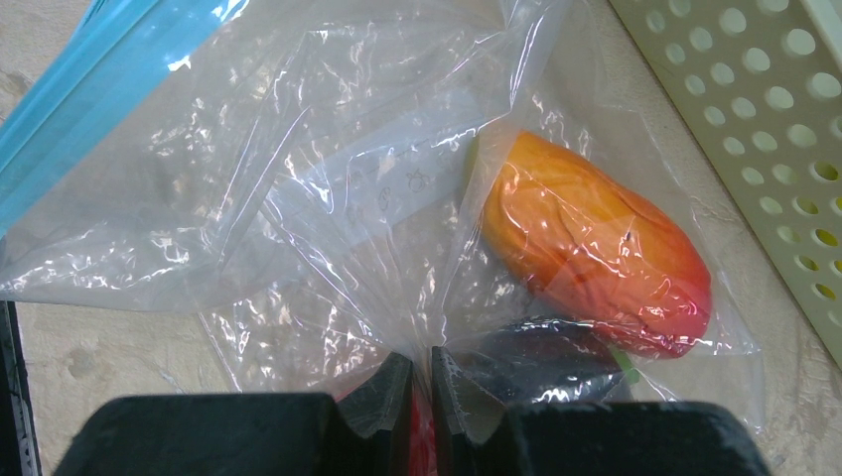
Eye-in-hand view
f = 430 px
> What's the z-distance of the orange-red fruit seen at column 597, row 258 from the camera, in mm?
Around 148 mm
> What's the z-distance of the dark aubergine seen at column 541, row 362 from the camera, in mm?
Around 150 mm
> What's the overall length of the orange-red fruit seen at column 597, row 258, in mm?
Around 90 mm
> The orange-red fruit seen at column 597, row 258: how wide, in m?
Around 0.049 m
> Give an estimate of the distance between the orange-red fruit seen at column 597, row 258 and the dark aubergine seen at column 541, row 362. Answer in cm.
Around 4.1 cm
